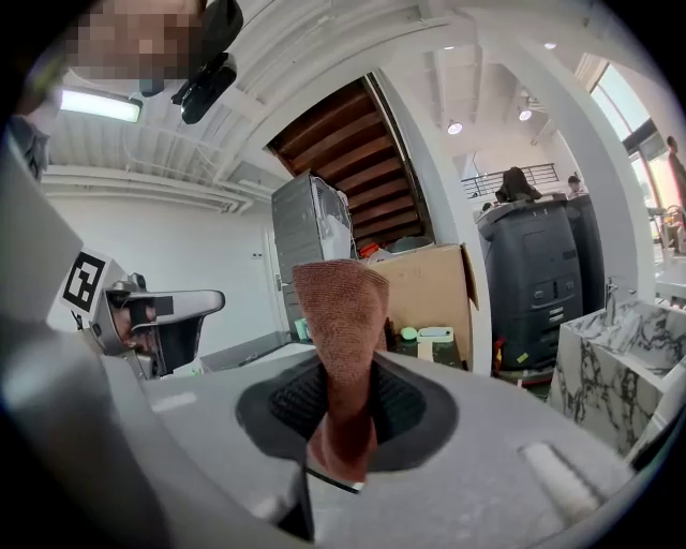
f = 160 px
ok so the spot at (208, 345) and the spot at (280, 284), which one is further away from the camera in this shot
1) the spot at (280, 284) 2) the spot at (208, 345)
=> 1)
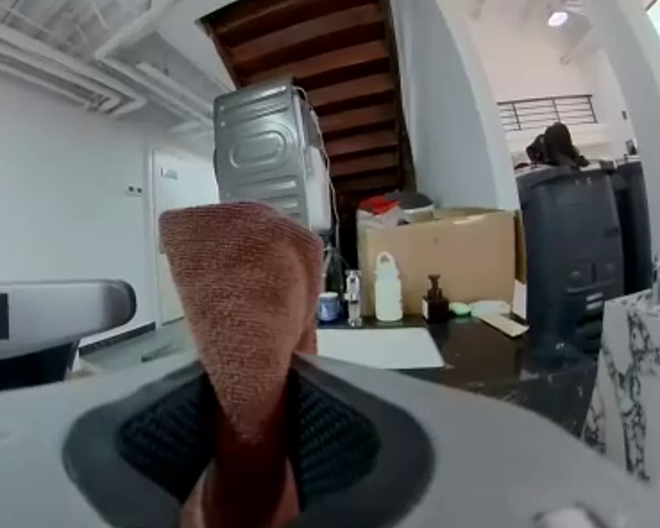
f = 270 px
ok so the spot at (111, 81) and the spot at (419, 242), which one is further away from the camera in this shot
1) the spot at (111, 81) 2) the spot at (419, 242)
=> 1)
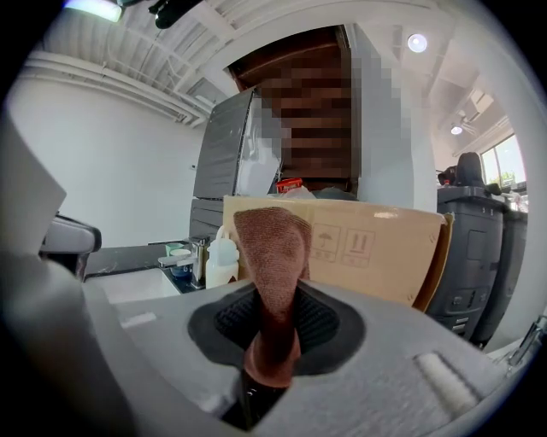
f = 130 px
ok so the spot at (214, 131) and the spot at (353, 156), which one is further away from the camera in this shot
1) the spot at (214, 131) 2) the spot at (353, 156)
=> 2)
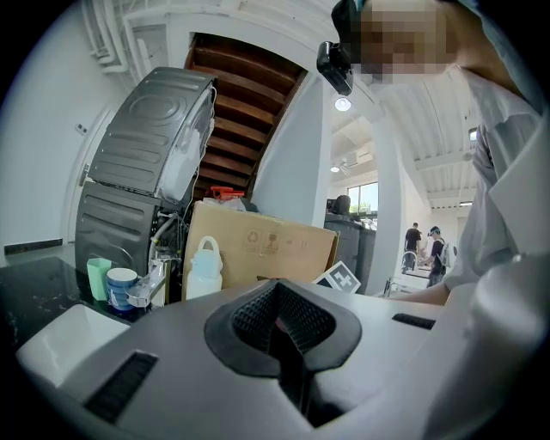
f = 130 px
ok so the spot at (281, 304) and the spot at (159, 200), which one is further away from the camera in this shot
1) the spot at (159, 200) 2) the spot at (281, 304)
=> 1)
